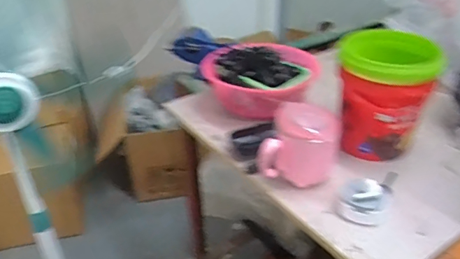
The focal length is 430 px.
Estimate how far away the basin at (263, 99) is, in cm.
77.2
